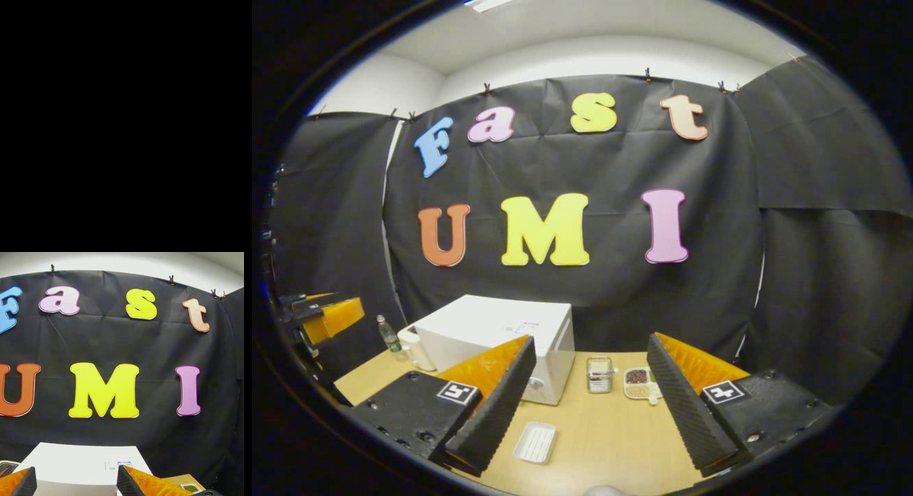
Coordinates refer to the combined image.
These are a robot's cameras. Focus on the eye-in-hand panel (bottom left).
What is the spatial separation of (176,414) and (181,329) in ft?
1.738

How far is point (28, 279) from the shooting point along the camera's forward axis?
769 mm

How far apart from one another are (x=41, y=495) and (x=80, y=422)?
0.454 metres

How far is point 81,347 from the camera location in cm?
79.5

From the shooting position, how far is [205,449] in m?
0.840

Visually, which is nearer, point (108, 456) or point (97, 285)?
point (108, 456)

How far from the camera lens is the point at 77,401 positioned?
74.9 centimetres

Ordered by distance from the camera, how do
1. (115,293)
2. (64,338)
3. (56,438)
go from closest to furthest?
1. (56,438)
2. (64,338)
3. (115,293)

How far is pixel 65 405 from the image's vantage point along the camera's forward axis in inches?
28.74

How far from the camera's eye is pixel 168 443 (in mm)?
817

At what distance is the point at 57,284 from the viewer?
2.657 feet

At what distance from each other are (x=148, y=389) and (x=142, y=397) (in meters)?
0.059

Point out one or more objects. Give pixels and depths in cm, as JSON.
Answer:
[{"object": "white microwave oven", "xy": [82, 483], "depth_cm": 32.1}]

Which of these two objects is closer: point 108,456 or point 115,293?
point 108,456

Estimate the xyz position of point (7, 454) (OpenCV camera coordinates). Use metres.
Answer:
(-0.546, 0.443, 0.597)

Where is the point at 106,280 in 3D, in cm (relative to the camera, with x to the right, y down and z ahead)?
(-5.2, -64.8, 87.9)

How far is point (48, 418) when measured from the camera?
2.282 feet

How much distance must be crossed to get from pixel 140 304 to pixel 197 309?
0.400 metres
